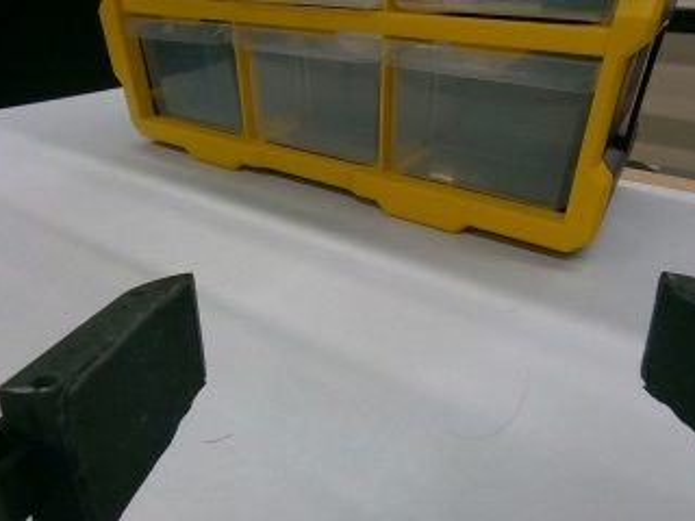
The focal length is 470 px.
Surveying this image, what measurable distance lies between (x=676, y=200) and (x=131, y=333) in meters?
0.37

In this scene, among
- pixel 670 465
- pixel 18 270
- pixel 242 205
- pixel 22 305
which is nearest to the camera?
pixel 670 465

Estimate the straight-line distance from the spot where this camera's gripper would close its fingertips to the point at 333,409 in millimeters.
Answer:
81

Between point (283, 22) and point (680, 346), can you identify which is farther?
point (283, 22)

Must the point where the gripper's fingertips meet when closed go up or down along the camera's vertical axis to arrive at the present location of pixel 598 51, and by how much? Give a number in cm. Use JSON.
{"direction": "up", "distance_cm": 9.9}

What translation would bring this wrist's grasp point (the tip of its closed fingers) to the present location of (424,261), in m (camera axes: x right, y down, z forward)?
(0.026, -0.006, 0.147)

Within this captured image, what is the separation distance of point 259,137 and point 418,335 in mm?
224

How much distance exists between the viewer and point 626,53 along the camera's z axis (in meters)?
0.20

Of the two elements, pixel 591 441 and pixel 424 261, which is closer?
pixel 591 441

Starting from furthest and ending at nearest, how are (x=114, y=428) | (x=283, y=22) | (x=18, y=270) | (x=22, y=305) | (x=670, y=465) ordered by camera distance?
1. (x=283, y=22)
2. (x=18, y=270)
3. (x=22, y=305)
4. (x=670, y=465)
5. (x=114, y=428)

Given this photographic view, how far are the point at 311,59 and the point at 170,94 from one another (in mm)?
162

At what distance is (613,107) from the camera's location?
21.2cm

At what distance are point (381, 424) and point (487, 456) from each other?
0.04 metres

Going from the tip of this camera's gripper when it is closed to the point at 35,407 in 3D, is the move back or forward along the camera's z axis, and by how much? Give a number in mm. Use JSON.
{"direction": "back", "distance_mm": 52}

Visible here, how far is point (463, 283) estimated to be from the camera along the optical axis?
0.24 m

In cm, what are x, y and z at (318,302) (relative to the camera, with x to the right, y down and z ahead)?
(-1.3, 2.0, 22.9)

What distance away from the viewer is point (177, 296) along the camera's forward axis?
86mm

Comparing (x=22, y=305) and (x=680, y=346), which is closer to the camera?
(x=680, y=346)

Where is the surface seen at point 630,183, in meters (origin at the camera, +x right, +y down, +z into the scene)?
(0.219, -0.060, 0.348)

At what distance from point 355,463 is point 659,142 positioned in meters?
1.39

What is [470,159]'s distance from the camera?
27.2 cm

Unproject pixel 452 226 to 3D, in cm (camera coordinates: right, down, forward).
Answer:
(6.4, -2.0, 28.1)

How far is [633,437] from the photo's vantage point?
0.510ft

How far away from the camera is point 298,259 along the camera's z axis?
0.26 metres

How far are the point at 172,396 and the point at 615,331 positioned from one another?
19.2 centimetres

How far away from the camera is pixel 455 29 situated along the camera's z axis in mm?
236

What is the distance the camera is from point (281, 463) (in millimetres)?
154
